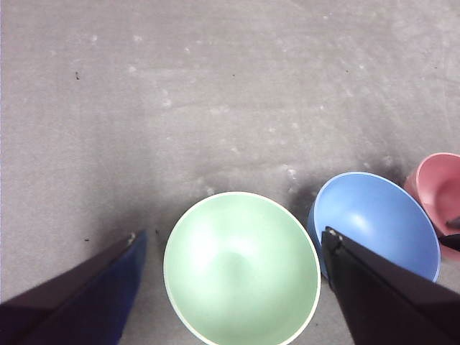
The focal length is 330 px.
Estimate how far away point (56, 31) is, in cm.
51.4
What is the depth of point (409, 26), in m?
0.764
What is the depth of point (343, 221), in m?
0.428
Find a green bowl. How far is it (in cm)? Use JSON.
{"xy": [242, 269], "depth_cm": 37.2}
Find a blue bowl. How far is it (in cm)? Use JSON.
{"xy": [374, 221], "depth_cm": 42.2}
